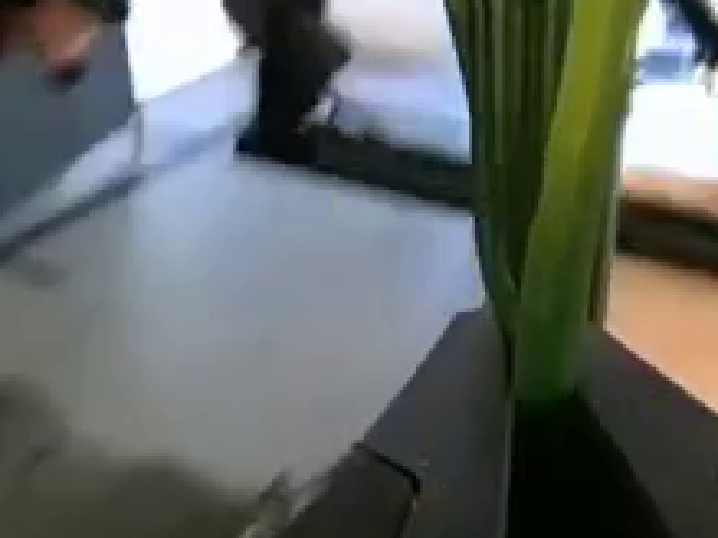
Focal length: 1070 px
(1) The point at x=149, y=346 is how far from the camera? [feet] Just the number.
Solution: 7.2
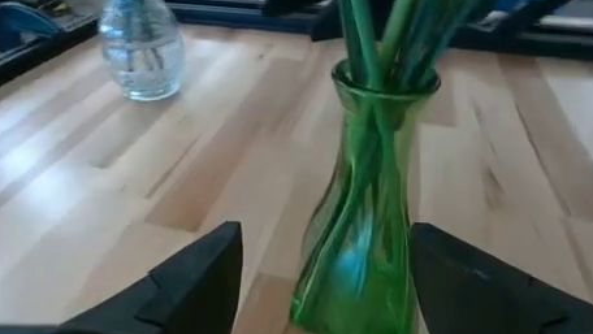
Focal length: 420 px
(2) The point at x=415, y=177 is how far from the camera? [feet] Just the number.
Solution: 1.0
